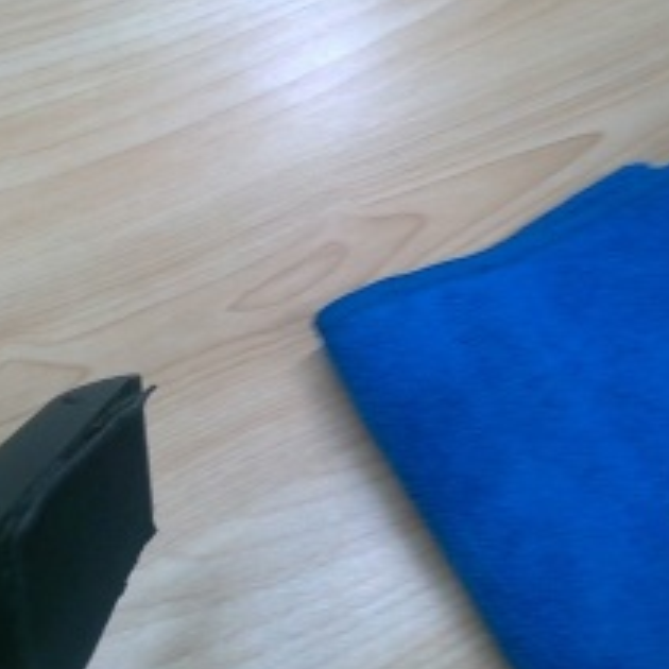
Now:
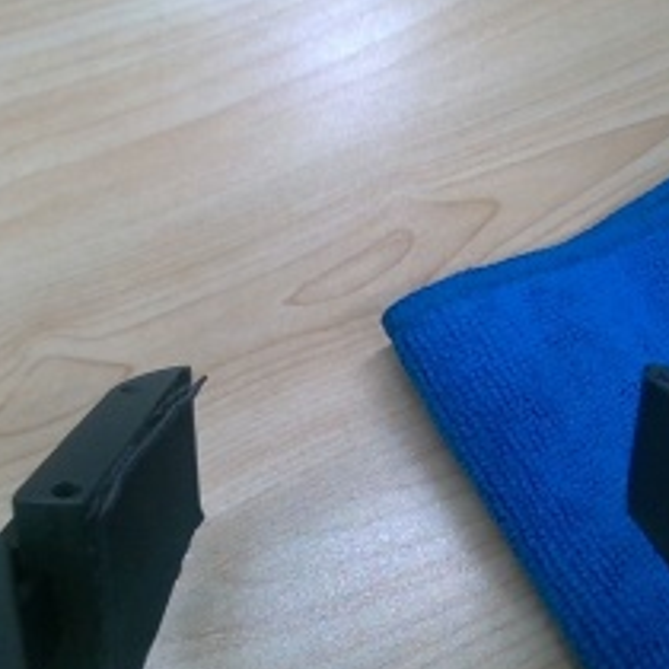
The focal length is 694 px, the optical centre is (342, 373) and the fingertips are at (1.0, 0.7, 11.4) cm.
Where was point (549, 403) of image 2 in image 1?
[458, 394]
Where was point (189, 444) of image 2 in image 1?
[135, 449]
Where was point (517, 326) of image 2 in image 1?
[432, 327]
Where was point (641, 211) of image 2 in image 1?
[550, 224]
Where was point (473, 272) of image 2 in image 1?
[393, 279]
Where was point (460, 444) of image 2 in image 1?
[379, 432]
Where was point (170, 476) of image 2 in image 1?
[110, 489]
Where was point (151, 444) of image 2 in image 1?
[83, 458]
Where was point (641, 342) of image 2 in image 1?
[546, 341]
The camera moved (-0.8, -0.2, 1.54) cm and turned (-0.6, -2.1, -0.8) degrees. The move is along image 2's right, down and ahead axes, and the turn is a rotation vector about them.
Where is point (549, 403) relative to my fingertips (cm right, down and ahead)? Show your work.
Match in image 1: (458, 394)
Lens distortion: small
Without the rotation = (458, 394) rotated by (0.6, 2.1, 0.8) degrees = (484, 389)
Shift in x = 484 − 549 = -65 px
Pixels from centre = 484 − 342 = 142 px
Depth = (focal length × move right − pixels from centre × move ahead) ÷ shift = (694 × (-0.8) − 142 × 1.54) ÷ (-65) = (-555.2 − 218.68) ÷ (-65) = -773.88 ÷ (-65) = 11.9 cm
Right of the camera = (x − centre x) × depth ÷ focal length = (549 − 342) × 11.9 ÷ 694 = 3.5 cm
Down from the camera = (y − centre y) × depth ÷ focal length = (403 − 373) × 11.9 ÷ 694 = 0.5 cm
From the fingertips = (right, down, depth) − fingertips = (3.5, 0.5, 11.9) − (1.0, 0.7, 11.4) = (2.5, -0.2, 0.5) cm
If I closed now, would that point be between the fingertips? maybe
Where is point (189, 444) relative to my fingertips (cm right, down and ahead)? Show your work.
Match in image 1: (135, 449)
Lens distortion: small
Without the rotation = (135, 449) rotated by (0.6, 2.1, 0.8) degrees = (162, 438)
Shift in x = 162 − 189 = -27 px
Pixels from centre = 162 − 342 = -180 px
Depth = (focal length × move right − pixels from centre × move ahead) ÷ shift = (694 × (-0.8) − (-180) × 1.54) ÷ (-27) = (-555.2 − (-277.2)) ÷ (-27) = -278 ÷ (-27) = 10.3 cm
Right of the camera = (x − centre x) × depth ÷ focal length = (189 − 342) × 10.3 ÷ 694 = -2.3 cm
Down from the camera = (y − centre y) × depth ÷ focal length = (444 − 373) × 10.3 ÷ 694 = 1.1 cm
From the fingertips = (right, down, depth) − fingertips = (-2.3, 1.1, 10.3) − (1.0, 0.7, 11.4) = (-3.3, 0.4, -1.1) cm
If I closed now, would that point be between the fingertips? maybe
